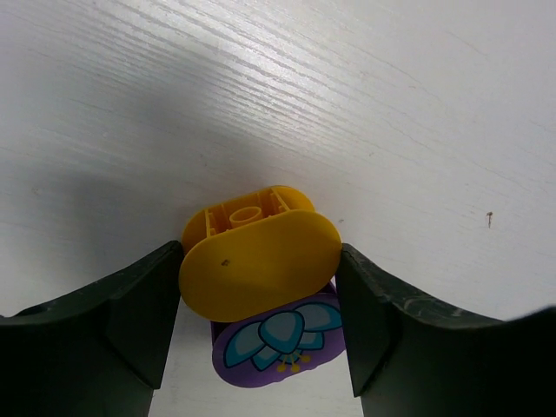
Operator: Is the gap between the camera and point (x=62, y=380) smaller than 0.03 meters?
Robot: No
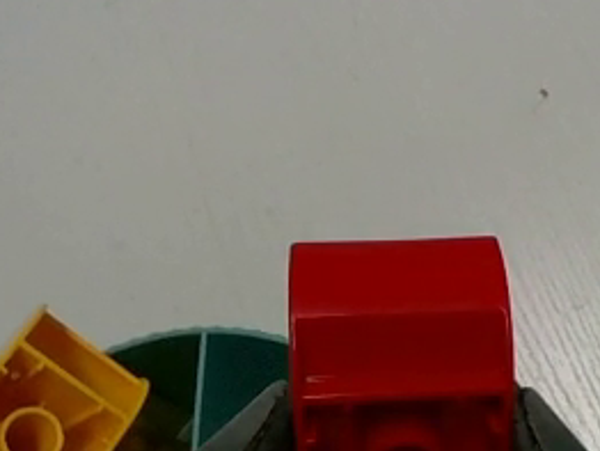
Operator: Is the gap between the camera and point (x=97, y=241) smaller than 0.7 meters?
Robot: Yes
